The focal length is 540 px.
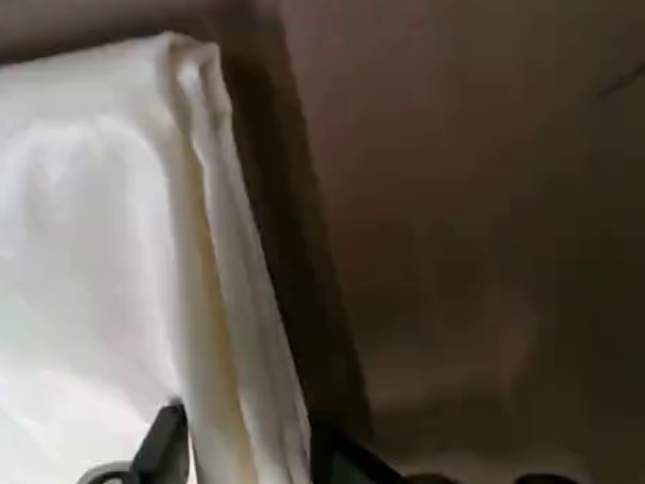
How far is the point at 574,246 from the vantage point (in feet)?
0.319

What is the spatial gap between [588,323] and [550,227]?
0.022m

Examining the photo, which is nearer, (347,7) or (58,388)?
(347,7)

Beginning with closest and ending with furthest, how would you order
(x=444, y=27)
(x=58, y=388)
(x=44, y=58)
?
(x=444, y=27), (x=44, y=58), (x=58, y=388)

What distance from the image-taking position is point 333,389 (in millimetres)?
133

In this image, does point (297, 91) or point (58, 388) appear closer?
point (297, 91)

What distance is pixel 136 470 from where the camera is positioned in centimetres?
11.5

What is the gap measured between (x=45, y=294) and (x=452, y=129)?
102 millimetres

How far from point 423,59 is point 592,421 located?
3.31 inches

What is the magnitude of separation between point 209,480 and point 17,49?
0.104 m

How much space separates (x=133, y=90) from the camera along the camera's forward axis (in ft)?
0.305

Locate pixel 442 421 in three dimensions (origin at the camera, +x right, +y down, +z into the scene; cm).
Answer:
(2.8, 4.2, 12.9)

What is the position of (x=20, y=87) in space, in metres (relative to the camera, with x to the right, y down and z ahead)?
(-0.058, -0.030, 0.100)

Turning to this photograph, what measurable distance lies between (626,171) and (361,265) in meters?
0.049

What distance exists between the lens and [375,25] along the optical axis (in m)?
0.084

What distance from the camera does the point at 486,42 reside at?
0.082 metres

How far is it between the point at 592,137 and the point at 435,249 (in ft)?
0.107

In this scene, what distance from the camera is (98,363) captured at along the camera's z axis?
5.40 inches

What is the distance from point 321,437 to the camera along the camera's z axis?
131 millimetres

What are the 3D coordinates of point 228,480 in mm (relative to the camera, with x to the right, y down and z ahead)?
(-22, 56, 125)

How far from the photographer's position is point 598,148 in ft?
0.287

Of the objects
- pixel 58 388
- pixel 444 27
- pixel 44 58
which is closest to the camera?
pixel 444 27
